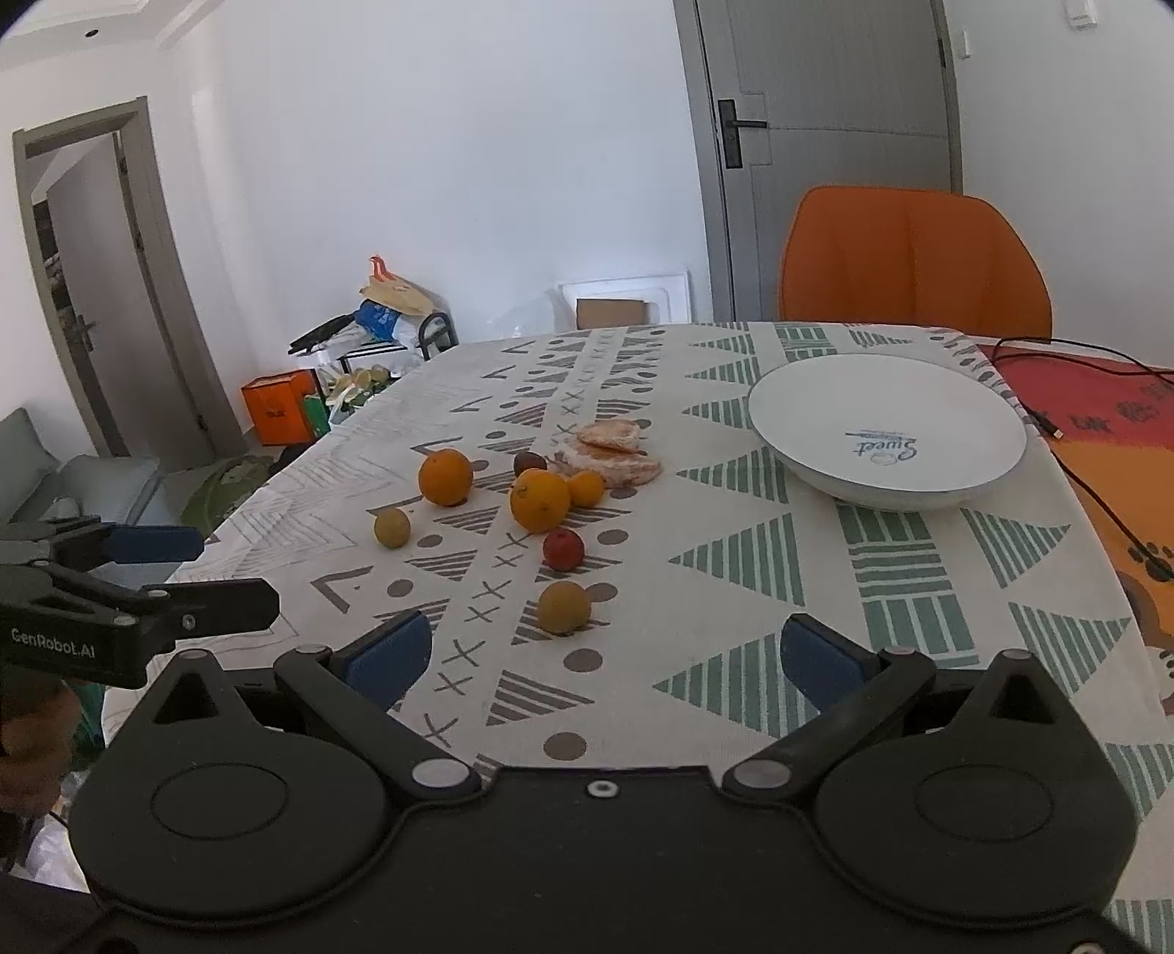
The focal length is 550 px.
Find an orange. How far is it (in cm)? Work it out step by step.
Position in the image: (540, 498)
Edges: (540, 470), (540, 532)
Apparent size = 532 - 470 = 62 px
True size ≈ 3.9 cm
Distance = focal length * true size / apparent size = 550 * 3.9 / 62 = 34.6 cm
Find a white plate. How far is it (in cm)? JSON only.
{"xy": [886, 432], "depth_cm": 37.2}
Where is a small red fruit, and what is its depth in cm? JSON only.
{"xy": [564, 551], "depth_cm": 30.6}
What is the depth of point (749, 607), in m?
0.268
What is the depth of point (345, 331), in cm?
195.6
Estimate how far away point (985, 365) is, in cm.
42.2
